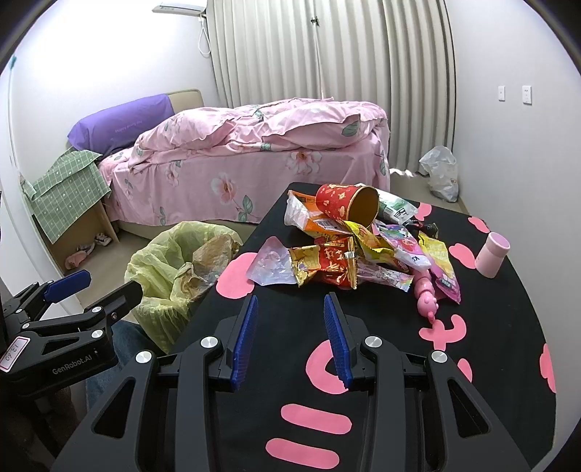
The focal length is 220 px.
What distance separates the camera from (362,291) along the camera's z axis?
27.5 centimetres

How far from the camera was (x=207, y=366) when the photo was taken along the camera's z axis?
66 mm

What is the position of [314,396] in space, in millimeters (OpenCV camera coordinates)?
(22, 139, 170)

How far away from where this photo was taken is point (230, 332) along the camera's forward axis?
3.41 inches

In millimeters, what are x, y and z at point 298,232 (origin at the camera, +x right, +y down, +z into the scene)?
(12, -20, 381)

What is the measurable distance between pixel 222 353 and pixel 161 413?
0.114 feet

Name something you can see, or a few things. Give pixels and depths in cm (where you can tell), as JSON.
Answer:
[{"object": "table", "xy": [490, 363]}, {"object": "small pot", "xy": [492, 254]}, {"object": "cup", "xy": [345, 205], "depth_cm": 29.9}, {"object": "cloth", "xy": [65, 189]}]

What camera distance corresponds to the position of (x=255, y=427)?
14.5 cm

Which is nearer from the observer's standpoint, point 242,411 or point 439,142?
point 242,411

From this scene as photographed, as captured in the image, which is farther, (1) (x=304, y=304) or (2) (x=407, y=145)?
(2) (x=407, y=145)

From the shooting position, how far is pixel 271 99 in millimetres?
2187

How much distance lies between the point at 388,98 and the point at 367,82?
26.6 centimetres

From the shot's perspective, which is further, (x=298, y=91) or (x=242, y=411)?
(x=298, y=91)

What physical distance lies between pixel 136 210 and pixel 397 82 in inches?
95.95

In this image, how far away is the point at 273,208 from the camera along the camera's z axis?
458mm

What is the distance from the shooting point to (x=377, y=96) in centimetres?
174.4

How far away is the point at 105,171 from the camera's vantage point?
1.112m

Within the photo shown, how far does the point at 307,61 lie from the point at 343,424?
2.638 meters
